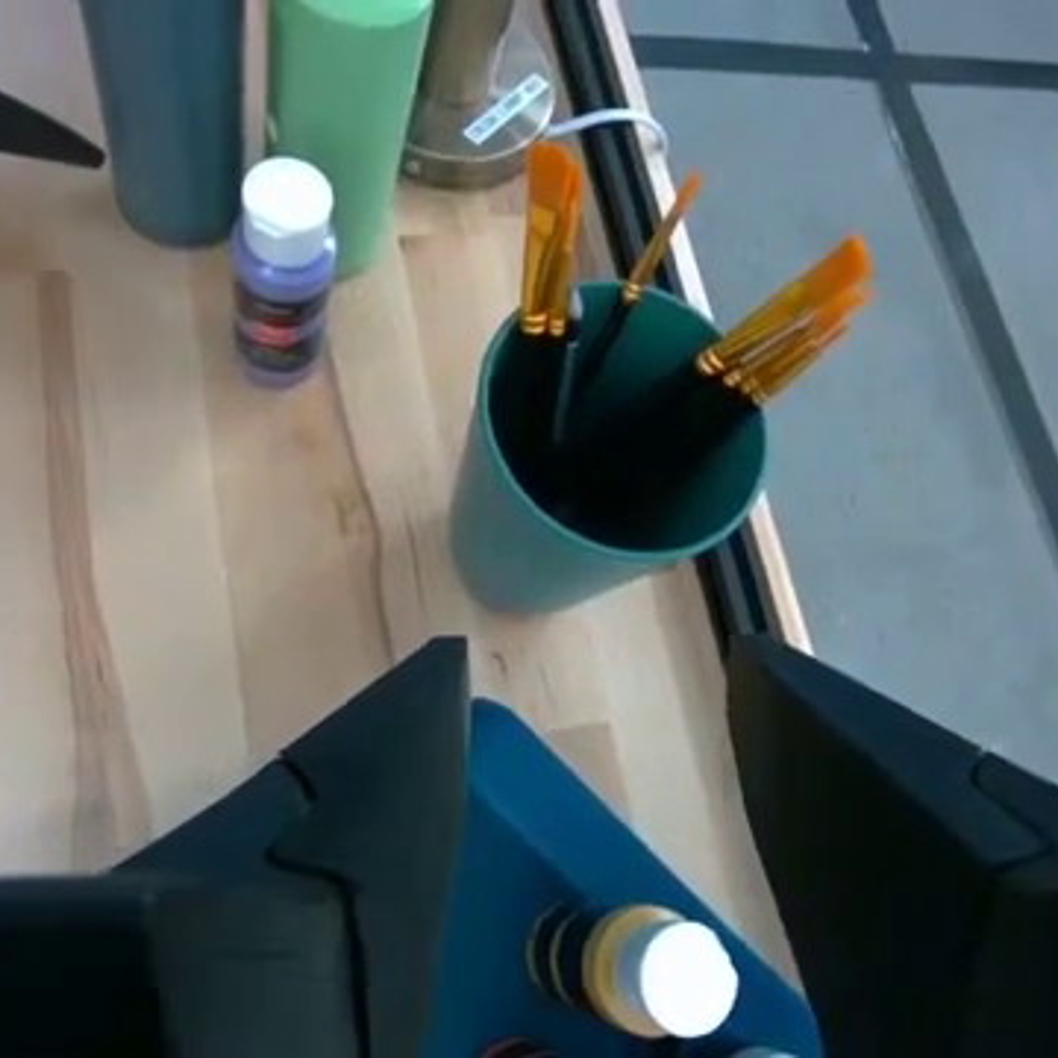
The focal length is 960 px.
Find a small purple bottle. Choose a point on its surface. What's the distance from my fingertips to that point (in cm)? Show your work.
Where the fingertips would meet: pixel (623, 690), depth ~ 10.9 cm
Small purple bottle: pixel (283, 245), depth ~ 29.3 cm
Forward = object depth - fingertip depth = 29.3 - 10.9 = 18.4 cm
Right of the fingertips ~ -8.6 cm
Down from the fingertips ~ -10.5 cm
Distance = sqrt(forward**2 + right**2 + down**2) = sqrt(18.4**2 + (-8.6)**2 + (-10.5)**2) = 22.9 cm
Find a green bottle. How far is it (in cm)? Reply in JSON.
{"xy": [348, 42], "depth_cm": 28.1}
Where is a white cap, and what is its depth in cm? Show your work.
Pixel: (283, 186)
Edge pixels: (286, 157), (286, 265)
Size in the image = 265 - 157 = 108 px
True size ~ 3.2 cm
Distance = focal length * true size / size in the image = 960 * 3.2 / 108 = 28.4 cm
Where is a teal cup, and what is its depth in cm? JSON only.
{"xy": [539, 568], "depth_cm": 29.0}
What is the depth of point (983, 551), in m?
1.503
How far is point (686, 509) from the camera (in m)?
0.301
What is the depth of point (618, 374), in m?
0.302
